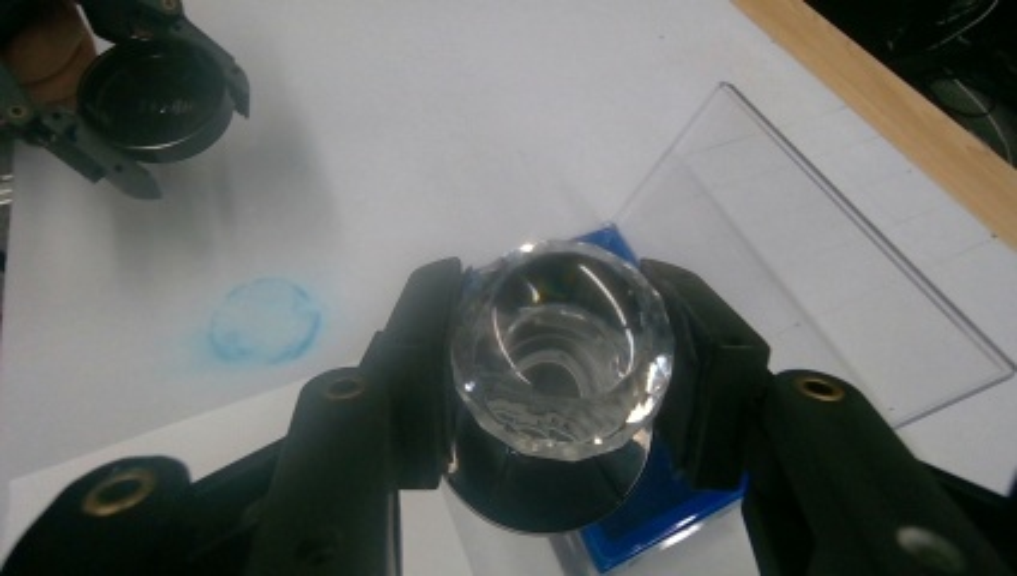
Prompt: Does the faint round imprint at pixel (267, 318) have a width larger than 6.1 cm?
a) No b) Yes
Response: a) No

Prompt: Work out how far the faint round imprint at pixel (267, 318) is from the camera's viewpoint.
a) 7 cm b) 24 cm c) 12 cm d) 3 cm
Response: b) 24 cm

